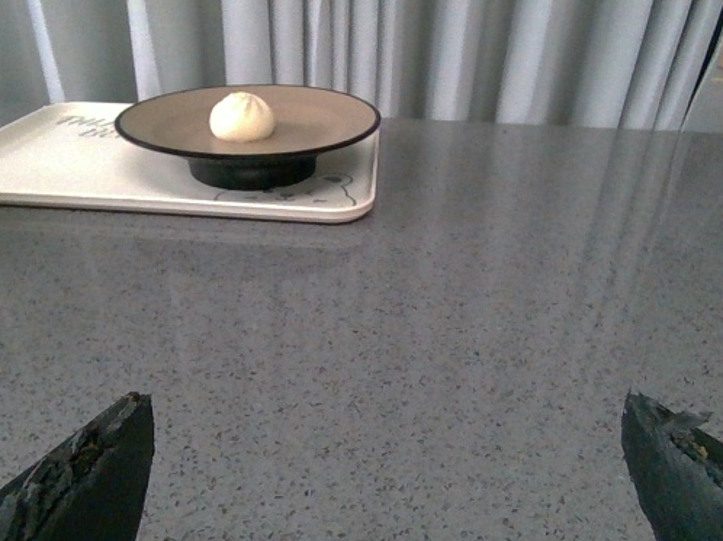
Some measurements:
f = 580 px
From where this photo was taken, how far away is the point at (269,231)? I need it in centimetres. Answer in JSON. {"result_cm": 42.4}
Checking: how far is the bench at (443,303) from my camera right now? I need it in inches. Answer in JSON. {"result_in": 13.7}
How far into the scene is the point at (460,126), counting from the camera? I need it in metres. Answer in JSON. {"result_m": 0.707}
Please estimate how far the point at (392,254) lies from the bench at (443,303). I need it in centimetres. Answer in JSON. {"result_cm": 6.7}
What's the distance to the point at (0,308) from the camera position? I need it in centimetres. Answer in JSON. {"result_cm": 32.2}
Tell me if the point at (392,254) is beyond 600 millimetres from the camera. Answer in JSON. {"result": false}
